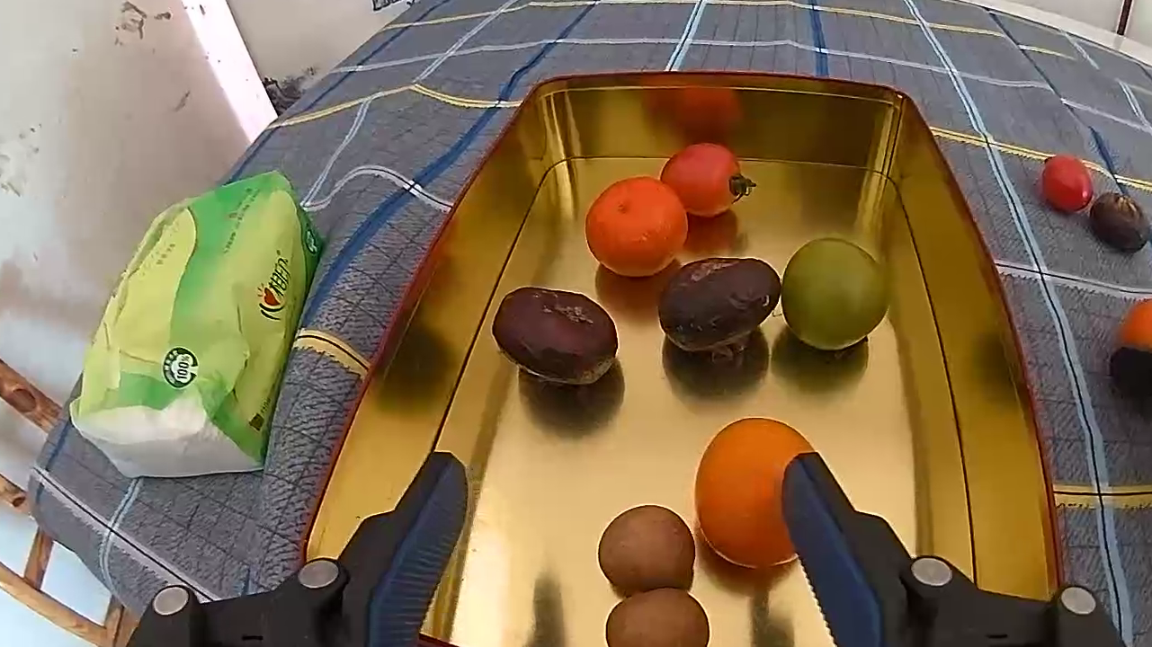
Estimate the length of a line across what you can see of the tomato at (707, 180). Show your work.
Actual size: about 3.2 cm
Edges: (683, 149), (729, 208)
Size in pixels = sqrt((729 - 683)^2 + (208 - 149)^2) = 75 px
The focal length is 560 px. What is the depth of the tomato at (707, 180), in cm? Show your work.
Distance = focal length * actual size / size in pixels = 560 * 3.2 / 75 = 23.9 cm
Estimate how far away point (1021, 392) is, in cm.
11.9
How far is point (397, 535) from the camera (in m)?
0.081
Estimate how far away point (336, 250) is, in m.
0.218
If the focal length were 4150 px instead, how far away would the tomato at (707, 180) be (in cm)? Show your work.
Distance = focal length * actual size / size in pixels = 4150 * 3.2 / 75 = 177.1 cm
